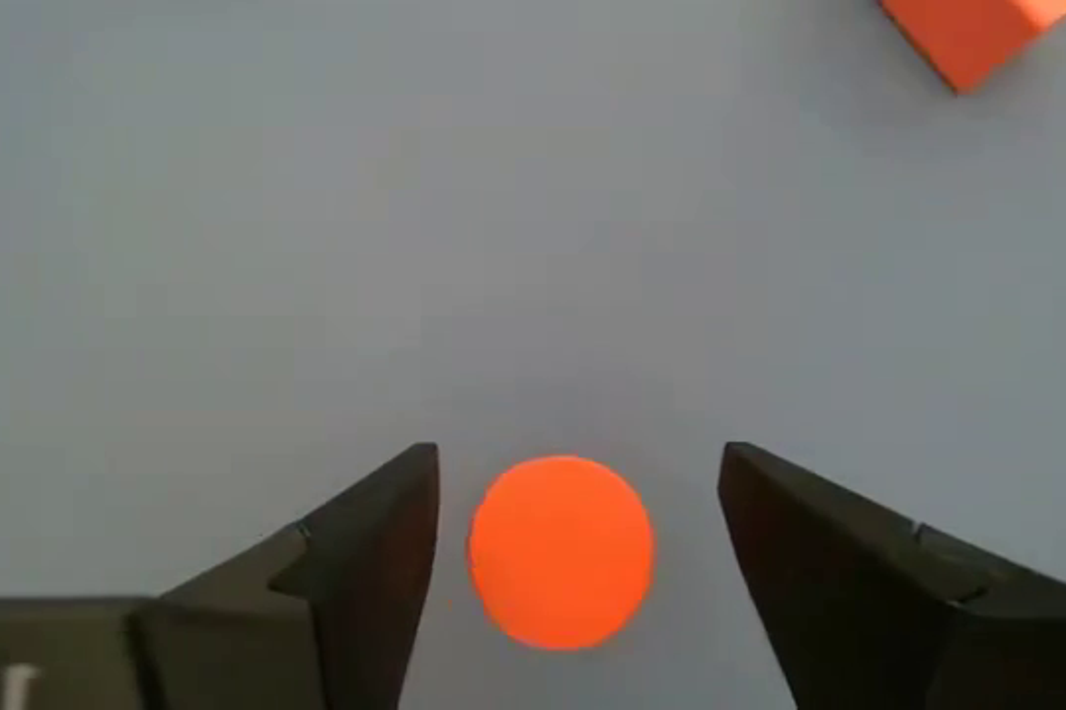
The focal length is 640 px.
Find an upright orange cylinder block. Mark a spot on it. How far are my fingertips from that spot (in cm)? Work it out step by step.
Where the fingertips would meet: at (580, 466), depth ≈ 10.9 cm
Upright orange cylinder block: at (561, 549), depth ≈ 9.4 cm
Forward = object depth - fingertip depth = 9.4 - 10.9 = -1.5 cm
Right of the fingertips ≈ -0.4 cm
Down from the fingertips ≈ 1.0 cm
Total distance = sqrt(forward^2 + right^2 + down^2) = sqrt((-1.5)^2 + (-0.4)^2 + 1.0^2) = 1.8 cm
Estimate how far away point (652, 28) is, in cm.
17.9
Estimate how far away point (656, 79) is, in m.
0.176
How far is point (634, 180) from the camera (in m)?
0.171
